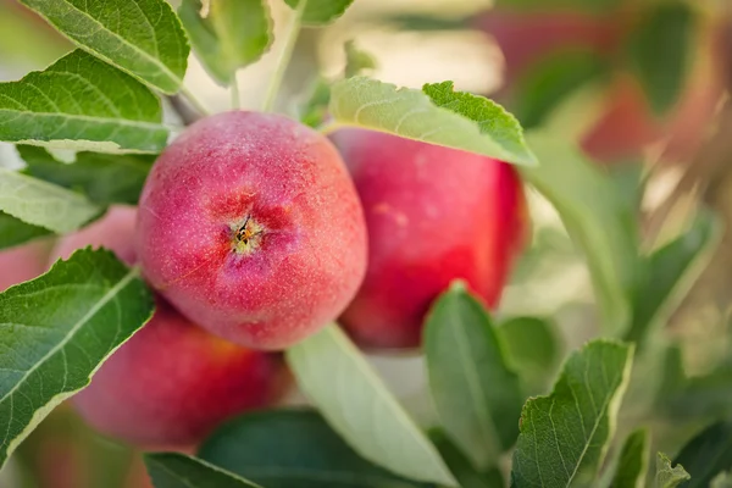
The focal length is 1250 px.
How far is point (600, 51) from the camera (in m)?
0.63
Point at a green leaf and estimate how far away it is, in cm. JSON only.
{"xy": [591, 222], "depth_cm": 48.0}
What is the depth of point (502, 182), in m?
0.47
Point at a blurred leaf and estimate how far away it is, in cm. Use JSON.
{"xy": [432, 116], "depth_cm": 34.9}
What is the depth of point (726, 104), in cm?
59.6
